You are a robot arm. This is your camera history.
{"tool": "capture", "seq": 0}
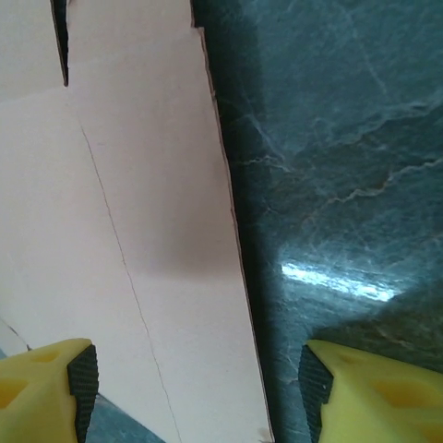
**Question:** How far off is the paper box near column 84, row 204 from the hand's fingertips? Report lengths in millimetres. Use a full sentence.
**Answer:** The Euclidean distance from the gripper fingertips to the paper box near column 84, row 204 is 68mm.

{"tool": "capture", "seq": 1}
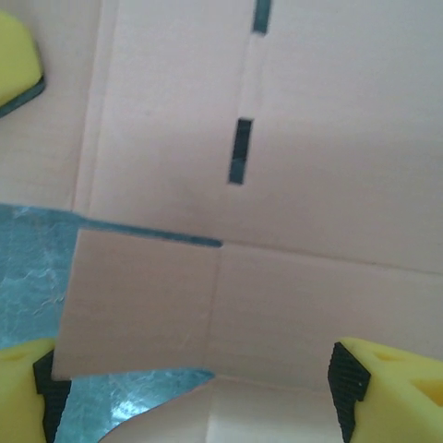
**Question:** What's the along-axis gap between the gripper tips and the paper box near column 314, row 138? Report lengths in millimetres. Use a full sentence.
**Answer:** In the pointing direction, the distance still to close between the jaws and the paper box near column 314, row 138 is 36mm.

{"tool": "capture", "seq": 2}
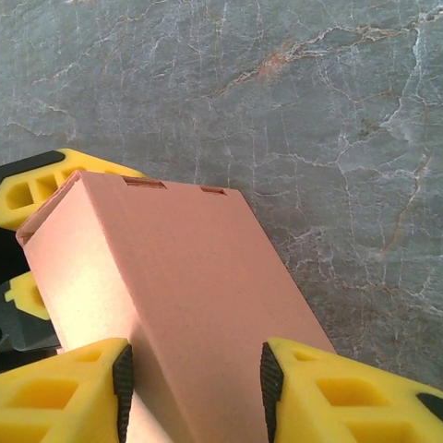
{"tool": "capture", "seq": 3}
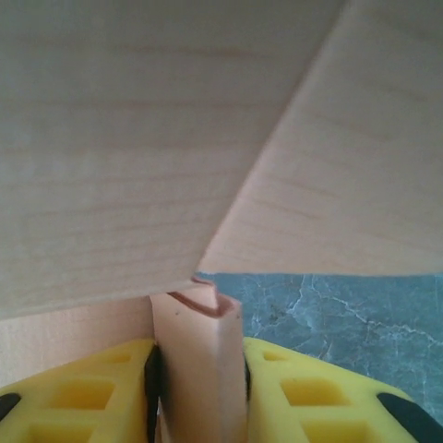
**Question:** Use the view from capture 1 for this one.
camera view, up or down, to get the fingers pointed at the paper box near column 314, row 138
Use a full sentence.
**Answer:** In my own camera frame, to point at the paper box near column 314, row 138 I have to go up.

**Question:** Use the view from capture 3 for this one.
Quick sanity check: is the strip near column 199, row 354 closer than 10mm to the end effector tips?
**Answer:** no

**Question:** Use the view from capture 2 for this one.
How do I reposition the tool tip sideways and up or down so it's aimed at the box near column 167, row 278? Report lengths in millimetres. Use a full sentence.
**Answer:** The gripper is lined up with the box near column 167, row 278 once it moves 9mm left and 9mm up.

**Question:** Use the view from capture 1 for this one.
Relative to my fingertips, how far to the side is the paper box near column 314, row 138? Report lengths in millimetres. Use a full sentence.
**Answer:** Lining my fingers up with the paper box near column 314, row 138 takes a sideways move of 34mm right.

